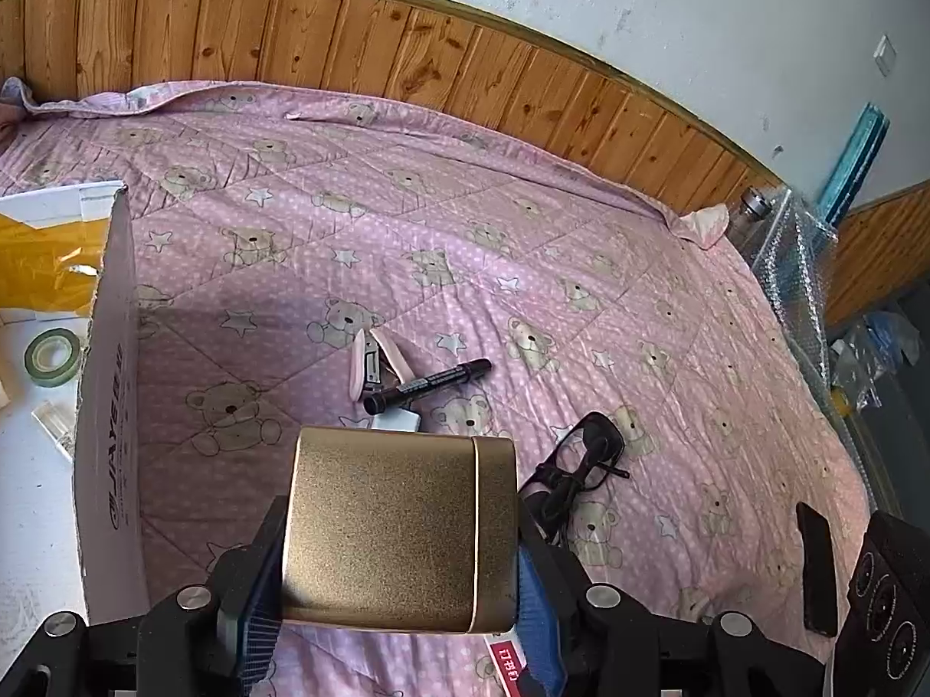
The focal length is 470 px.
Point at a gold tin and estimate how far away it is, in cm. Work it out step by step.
Position in the image: (398, 555)
Edge pixels: (285, 524), (518, 540)
Span in the image = √((518 − 285)² + (540 − 524)²) = 234 px
Physical span ≈ 5.1 cm
Distance from the camera = focal length × physical span ÷ span in the image = 470 × 5.1 ÷ 234 = 10.2 cm
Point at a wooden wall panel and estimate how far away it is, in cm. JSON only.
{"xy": [321, 40], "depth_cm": 50.1}
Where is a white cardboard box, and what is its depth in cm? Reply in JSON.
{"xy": [109, 364], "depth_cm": 20.7}
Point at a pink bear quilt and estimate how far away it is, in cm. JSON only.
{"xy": [551, 249], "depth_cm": 56.8}
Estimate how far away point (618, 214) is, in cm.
72.8
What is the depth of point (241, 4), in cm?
43.6
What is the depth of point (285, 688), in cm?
21.8
